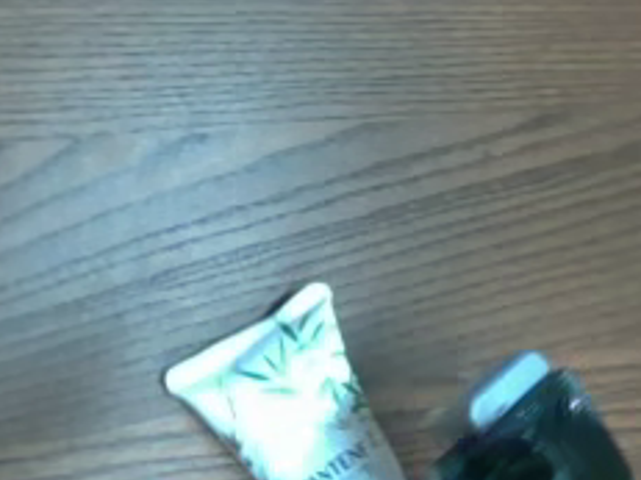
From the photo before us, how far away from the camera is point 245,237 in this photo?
1.284 ft

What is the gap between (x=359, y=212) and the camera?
41.0 cm

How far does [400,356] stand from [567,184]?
0.125 m

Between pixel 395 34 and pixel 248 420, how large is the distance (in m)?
0.189

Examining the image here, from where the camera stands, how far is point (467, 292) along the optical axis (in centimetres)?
42.7

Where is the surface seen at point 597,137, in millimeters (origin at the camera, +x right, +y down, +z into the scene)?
(143, -53, 459)

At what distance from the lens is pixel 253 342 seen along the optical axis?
0.382m

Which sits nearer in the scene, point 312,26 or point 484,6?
point 312,26

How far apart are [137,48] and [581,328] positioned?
0.251 meters

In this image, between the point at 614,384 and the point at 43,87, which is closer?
the point at 43,87

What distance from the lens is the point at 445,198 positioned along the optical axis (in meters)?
0.426

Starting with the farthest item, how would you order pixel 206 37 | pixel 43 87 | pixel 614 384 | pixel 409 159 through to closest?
pixel 614 384 > pixel 409 159 > pixel 206 37 > pixel 43 87

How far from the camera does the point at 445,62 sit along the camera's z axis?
431mm

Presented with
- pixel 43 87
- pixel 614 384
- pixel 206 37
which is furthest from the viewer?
pixel 614 384

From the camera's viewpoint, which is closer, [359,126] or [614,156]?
[359,126]

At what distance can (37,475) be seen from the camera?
0.356 m

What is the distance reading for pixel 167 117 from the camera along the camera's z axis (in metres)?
0.383

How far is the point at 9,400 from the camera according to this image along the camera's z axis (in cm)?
35.4

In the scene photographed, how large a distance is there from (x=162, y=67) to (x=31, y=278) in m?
0.103

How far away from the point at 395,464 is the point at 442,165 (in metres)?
0.139

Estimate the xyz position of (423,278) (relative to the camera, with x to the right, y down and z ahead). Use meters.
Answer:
(0.048, 0.017, 0.419)

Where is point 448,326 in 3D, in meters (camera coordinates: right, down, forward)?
(0.060, 0.039, 0.422)

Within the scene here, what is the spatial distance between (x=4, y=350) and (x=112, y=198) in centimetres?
7.3
